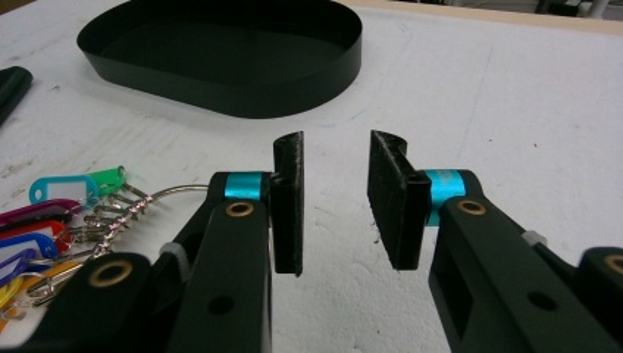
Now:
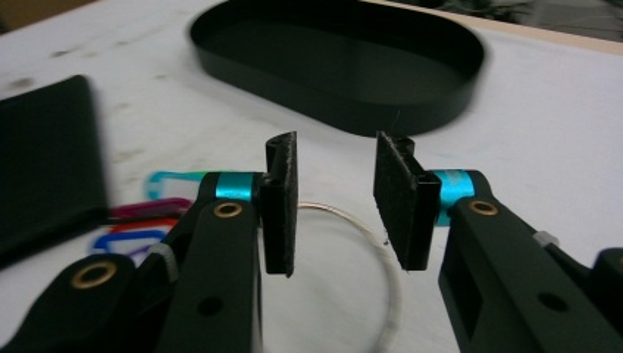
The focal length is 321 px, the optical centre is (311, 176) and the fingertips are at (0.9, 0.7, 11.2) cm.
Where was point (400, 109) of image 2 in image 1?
[291, 90]
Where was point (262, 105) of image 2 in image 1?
[158, 102]
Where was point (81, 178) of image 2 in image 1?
out of view
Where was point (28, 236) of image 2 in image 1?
out of view
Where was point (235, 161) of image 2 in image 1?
[129, 158]
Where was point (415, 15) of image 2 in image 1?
[305, 1]
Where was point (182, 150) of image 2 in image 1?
[76, 155]
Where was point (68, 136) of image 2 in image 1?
out of view
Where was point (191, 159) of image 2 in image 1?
[85, 163]
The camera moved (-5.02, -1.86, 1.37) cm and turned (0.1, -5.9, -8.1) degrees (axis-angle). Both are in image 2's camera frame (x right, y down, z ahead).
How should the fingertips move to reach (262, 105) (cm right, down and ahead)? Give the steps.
Match in image 1: (158, 102)
Lens distortion: small
Without the rotation = (158, 102) rotated by (-0.1, 5.9, 8.1) degrees = (208, 88)
Parallax in x = 208 - 262 = -54 px
Pixels from centre = 208 - 311 = -103 px
Depth = (focal length × move right - pixels from centre × move ahead) / parallax = (321 × (-5.02) - (-103) × 1.37) / (-54) = (-1611.42 - (-141.11)) / (-54) = -1470.31 / (-54) = 27.2 cm
Right of the camera = (x - centre x) × depth / focal length = (262 - 311) × 27.2 / 321 = -4.2 cm
Down from the camera = (y - centre y) × depth / focal length = (105 - 176) × 27.2 / 321 = -6.0 cm
Offset = (right, down, depth) - fingertips = (-4.2, -6.0, 27.2) - (0.9, 0.7, 11.2) = (-5.1, -6.7, 16.0) cm
If I closed now, would that point be between the fingertips? no
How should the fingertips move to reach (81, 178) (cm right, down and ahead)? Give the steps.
Match in image 1: out of view, so can't triangulate
Estimated depth ≈ 20.8 cm
Right of the camera ≈ -15.1 cm
Down from the camera ≈ 0.2 cm
Offset = (right, down, depth) - fingertips = (-15.1, 0.2, 20.8) - (0.9, 0.7, 11.2) = (-16.0, -0.5, 9.6) cm
If I closed now, would that point be between the fingertips? no
